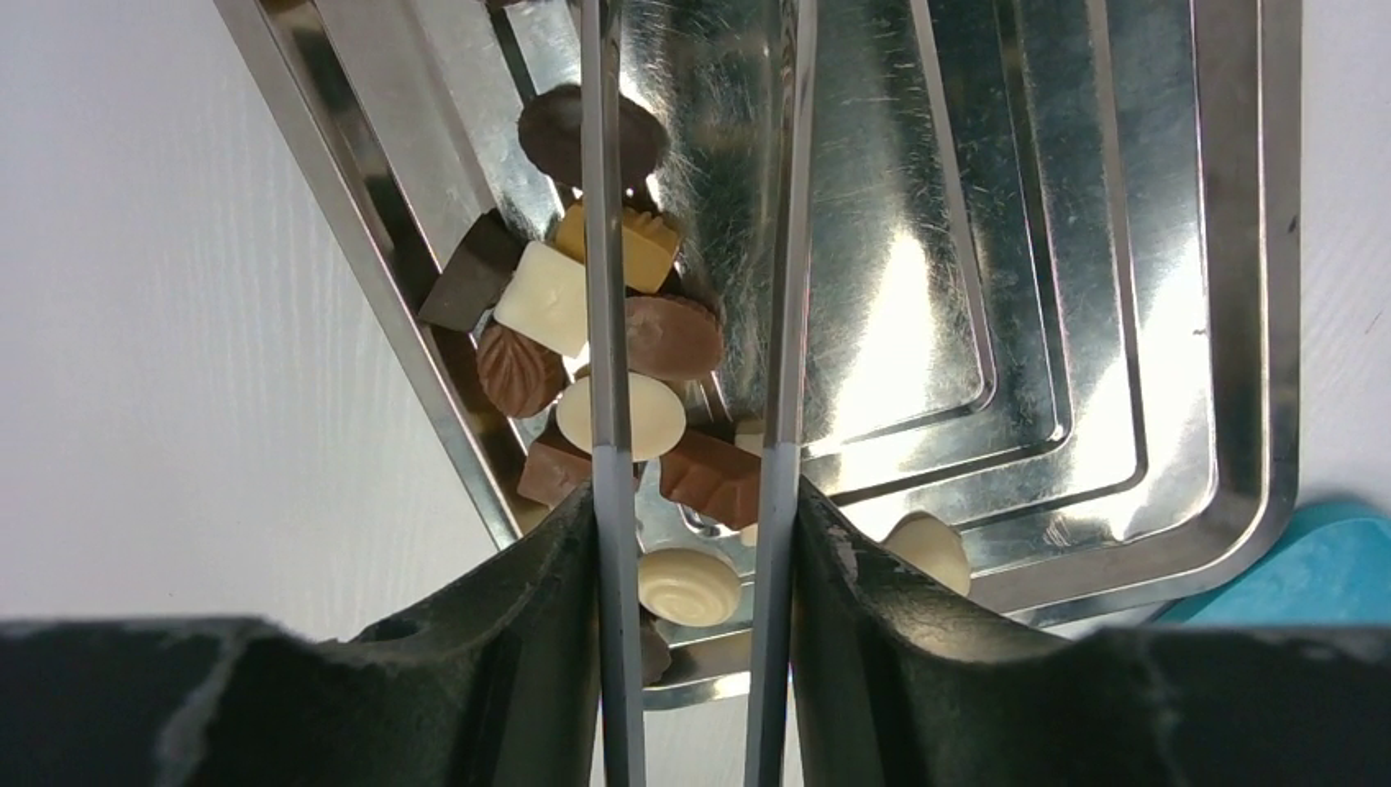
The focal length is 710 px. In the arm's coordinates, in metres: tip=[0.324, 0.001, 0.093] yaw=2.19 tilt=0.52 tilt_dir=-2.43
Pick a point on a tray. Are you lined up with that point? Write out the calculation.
Tray: at (1055, 340)
Where the gripper would land: (711, 380)
Error right in the picture ≈ 0.106 m
Error up in the picture ≈ 0.008 m
Picture right, in the arm's axes = (cos(yaw), sin(yaw)) = (cos(2.19), sin(2.19)) = (-0.580, 0.814)
Picture up, in the arm's axes = (-sin(yaw), cos(yaw)) = (-0.814, -0.580)
Move = error right × picture right + error up × picture up = 0.106 × (-0.580, 0.814) + 0.008 × (-0.814, -0.580) = (-0.068, 0.082) m
Target = tip + move = (0.324, 0.001) + (-0.068, 0.082) = (0.256, 0.083) m
Length of the move = √((-0.068)² + 0.082²) = 0.107 m
Lined up (within 0.02 m)? 0.107 ≥ 0.02, so no
